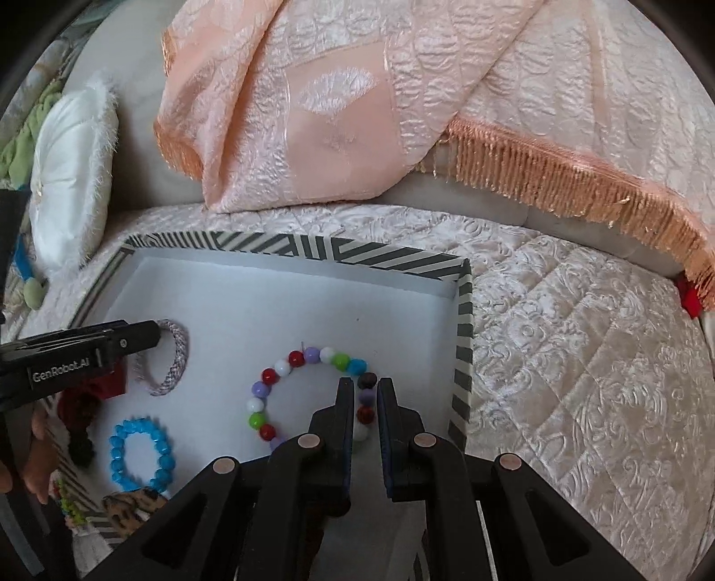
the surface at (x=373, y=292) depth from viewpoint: 18 cm.
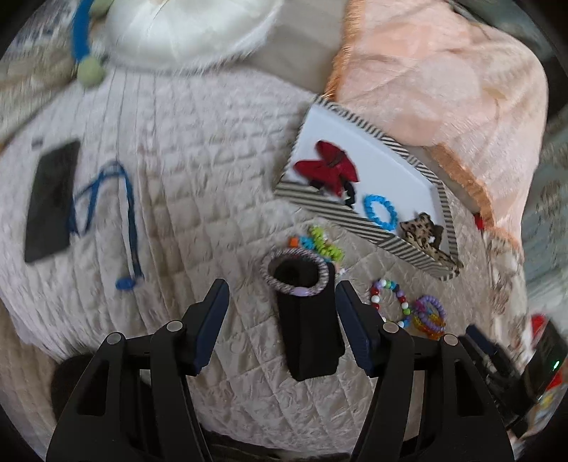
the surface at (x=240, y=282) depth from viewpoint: 19 cm.
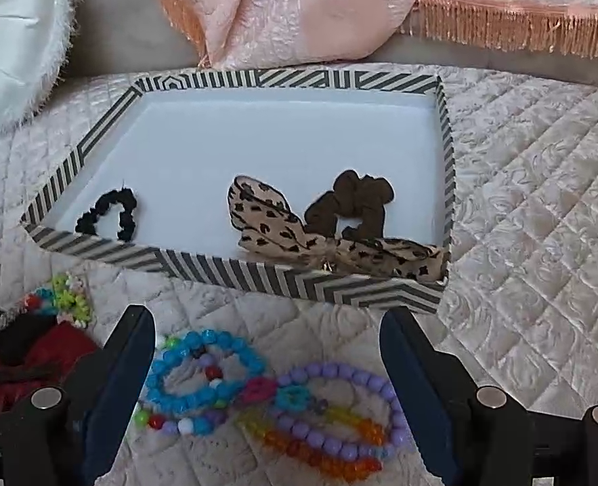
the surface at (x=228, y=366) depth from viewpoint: 24 cm.
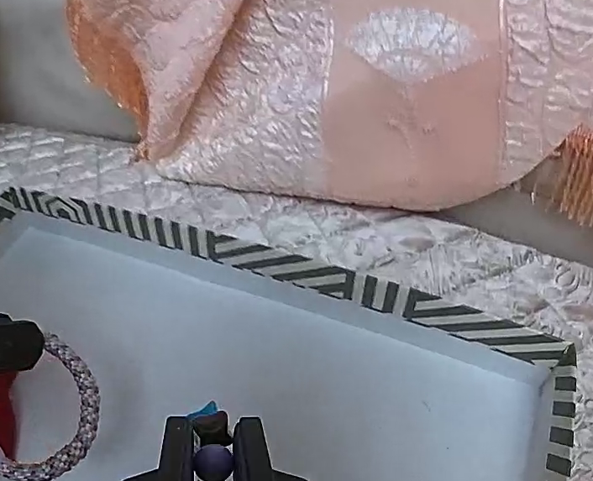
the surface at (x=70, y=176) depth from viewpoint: 37 cm.
